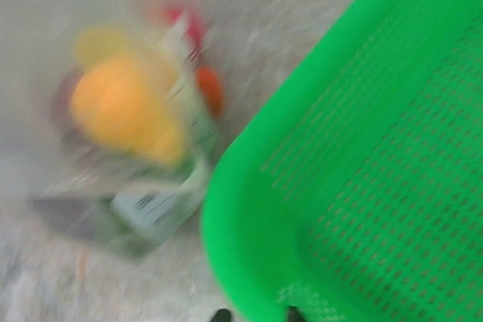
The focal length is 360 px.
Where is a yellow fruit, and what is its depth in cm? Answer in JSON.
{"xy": [119, 108], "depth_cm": 17.4}
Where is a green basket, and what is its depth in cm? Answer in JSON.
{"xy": [373, 203], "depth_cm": 26.6}
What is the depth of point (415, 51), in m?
0.276
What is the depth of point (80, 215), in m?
0.185
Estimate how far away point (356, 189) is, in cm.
27.2
